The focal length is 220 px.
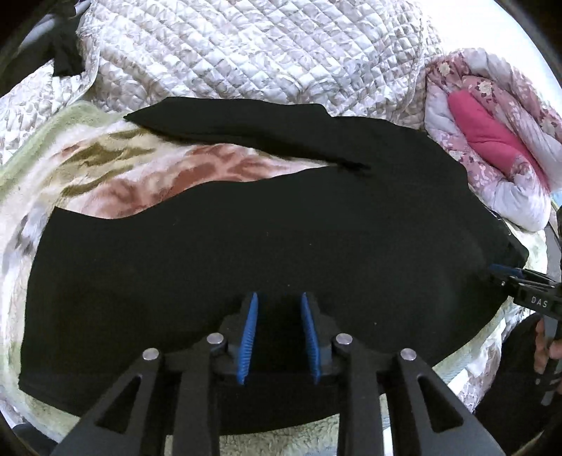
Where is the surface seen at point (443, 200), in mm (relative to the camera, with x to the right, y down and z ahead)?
(222, -55, 222)

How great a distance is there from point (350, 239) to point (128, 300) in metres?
0.161

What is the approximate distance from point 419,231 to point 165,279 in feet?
0.714

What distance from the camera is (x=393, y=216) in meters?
0.185

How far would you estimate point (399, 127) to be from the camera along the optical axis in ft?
1.148

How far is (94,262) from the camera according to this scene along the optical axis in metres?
0.114

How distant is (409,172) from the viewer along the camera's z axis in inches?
9.69

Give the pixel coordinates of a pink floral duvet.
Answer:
[492, 147]

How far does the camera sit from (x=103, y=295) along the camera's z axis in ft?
0.340

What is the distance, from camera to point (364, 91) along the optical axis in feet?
1.281

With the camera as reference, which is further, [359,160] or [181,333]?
[359,160]

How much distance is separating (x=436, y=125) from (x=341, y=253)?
0.577 meters

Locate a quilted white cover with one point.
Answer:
(246, 53)

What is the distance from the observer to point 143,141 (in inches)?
8.45

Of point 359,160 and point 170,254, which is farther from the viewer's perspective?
point 359,160

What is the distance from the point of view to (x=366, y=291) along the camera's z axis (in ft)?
0.437

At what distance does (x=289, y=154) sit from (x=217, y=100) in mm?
177

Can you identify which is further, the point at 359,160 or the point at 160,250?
the point at 359,160

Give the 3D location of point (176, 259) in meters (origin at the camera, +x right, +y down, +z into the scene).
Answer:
(-0.066, 0.012, 0.129)
